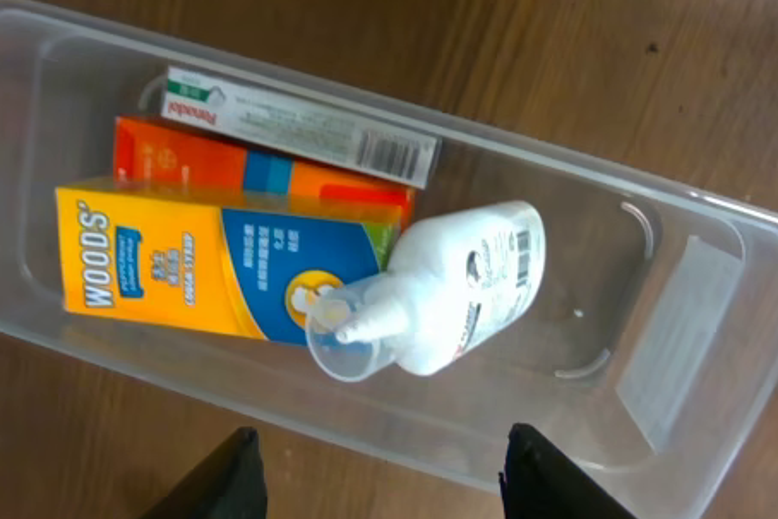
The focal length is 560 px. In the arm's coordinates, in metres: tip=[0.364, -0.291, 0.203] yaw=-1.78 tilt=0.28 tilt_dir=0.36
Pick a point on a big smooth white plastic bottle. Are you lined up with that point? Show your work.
Big smooth white plastic bottle: pixel (408, 317)
Spot straight below the gripper: (433, 286)
Offset right in the image ≈ -0.008 m
Offset up in the image ≈ -0.010 m
Image right, in the arm's axes = (cos(yaw), sin(yaw)) = (cos(-1.78), sin(-1.78)) = (-0.208, -0.978)
Image up, in the arm's axes = (-sin(yaw), cos(yaw)) = (0.978, -0.208)
Move = offset right × image right + offset up × image up = -0.008 × (-0.208, -0.978) + (-0.010) × (0.978, -0.208) = (-0.008, 0.010) m
New position = tip + move = (0.364, -0.291) + (-0.008, 0.010) = (0.356, -0.281) m
Distance to move = √((-0.008)² + 0.010²) = 0.013 m
Lined up (within 0.02 m)? 0.013 < 0.02, so yes
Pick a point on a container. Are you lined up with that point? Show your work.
Container: pixel (636, 365)
Spot straight below the gripper: (433, 286)
Offset right in the image ≈ 0.099 m
Offset up in the image ≈ -0.060 m
Image right, in the arm's axes = (cos(yaw), sin(yaw)) = (cos(-1.78), sin(-1.78)) = (-0.208, -0.978)
Image up, in the arm's axes = (-sin(yaw), cos(yaw)) = (0.978, -0.208)
Move = offset right × image right + offset up × image up = 0.099 × (-0.208, -0.978) + (-0.060) × (0.978, -0.208) = (-0.079, -0.084) m
New position = tip + move = (0.364, -0.291) + (-0.079, -0.084) = (0.285, -0.375) m
Distance to move = √((-0.079)² + (-0.084)²) = 0.115 m
Lined up (within 0.02 m)? 0.115 ≥ 0.02, so no
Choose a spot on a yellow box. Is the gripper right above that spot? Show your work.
Yellow box: pixel (206, 259)
Spot straight below the gripper: (433, 286)
Offset right in the image ≈ -0.095 m
Offset up in the image ≈ 0.003 m
Image right, in the arm's axes = (cos(yaw), sin(yaw)) = (cos(-1.78), sin(-1.78)) = (-0.208, -0.978)
Image up, in the arm's axes = (-sin(yaw), cos(yaw)) = (0.978, -0.208)
Move = offset right × image right + offset up × image up = -0.095 × (-0.208, -0.978) + 0.003 × (0.978, -0.208) = (0.023, 0.092) m
New position = tip + move = (0.364, -0.291) + (0.023, 0.092) = (0.387, -0.199) m
Distance to move = √(0.023² + 0.092²) = 0.095 m
Lined up (within 0.02 m)? 0.095 ≥ 0.02, so no
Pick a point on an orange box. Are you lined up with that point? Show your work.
Orange box: pixel (165, 155)
Spot straight below the gripper: (433, 286)
Offset right in the image ≈ -0.130 m
Offset up in the image ≈ 0.044 m
Image right, in the arm's axes = (cos(yaw), sin(yaw)) = (cos(-1.78), sin(-1.78)) = (-0.208, -0.978)
Image up, in the arm's axes = (-sin(yaw), cos(yaw)) = (0.978, -0.208)
Move = offset right × image right + offset up × image up = -0.130 × (-0.208, -0.978) + 0.044 × (0.978, -0.208) = (0.070, 0.118) m
New position = tip + move = (0.364, -0.291) + (0.070, 0.118) = (0.434, -0.173) m
Distance to move = √(0.070² + 0.118²) = 0.137 m
Lined up (within 0.02 m)? 0.137 ≥ 0.02, so no
